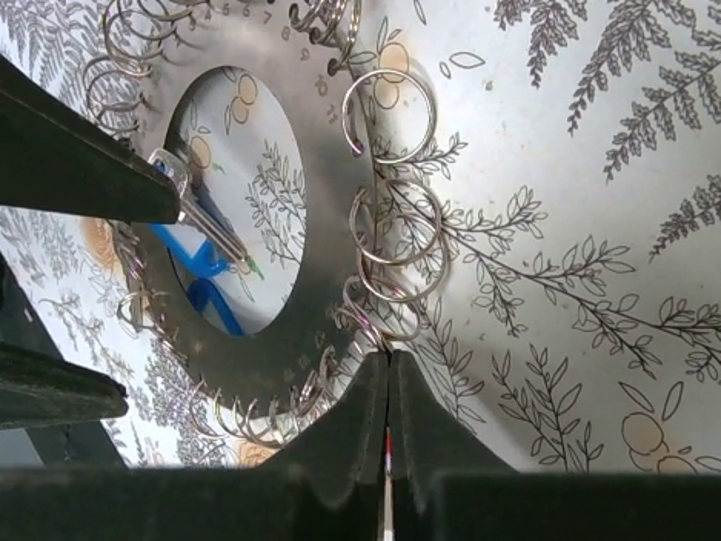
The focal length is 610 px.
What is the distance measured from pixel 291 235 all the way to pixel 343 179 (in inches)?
1.35

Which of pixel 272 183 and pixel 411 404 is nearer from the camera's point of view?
pixel 411 404

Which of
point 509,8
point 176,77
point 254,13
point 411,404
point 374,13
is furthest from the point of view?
point 176,77

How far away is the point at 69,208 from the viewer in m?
0.160

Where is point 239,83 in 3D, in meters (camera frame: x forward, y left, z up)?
(0.197, 0.039, 0.060)

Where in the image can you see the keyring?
(323,142)

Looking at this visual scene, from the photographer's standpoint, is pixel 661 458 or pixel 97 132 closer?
pixel 661 458

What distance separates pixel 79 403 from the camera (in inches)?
4.93

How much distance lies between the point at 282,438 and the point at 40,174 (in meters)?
0.117

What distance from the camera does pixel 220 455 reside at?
0.256 meters

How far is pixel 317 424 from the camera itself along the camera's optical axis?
3.80 inches

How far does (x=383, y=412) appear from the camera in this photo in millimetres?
103

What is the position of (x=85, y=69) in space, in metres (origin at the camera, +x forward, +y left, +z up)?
(0.269, 0.119, 0.087)

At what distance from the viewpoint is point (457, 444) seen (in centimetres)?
8.6

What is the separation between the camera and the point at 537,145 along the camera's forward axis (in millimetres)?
130

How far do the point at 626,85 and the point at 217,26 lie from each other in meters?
0.133

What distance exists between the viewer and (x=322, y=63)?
16.7cm

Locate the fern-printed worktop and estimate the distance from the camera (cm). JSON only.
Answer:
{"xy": [672, 96], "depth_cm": 10.9}

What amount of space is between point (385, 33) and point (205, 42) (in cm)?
7.7
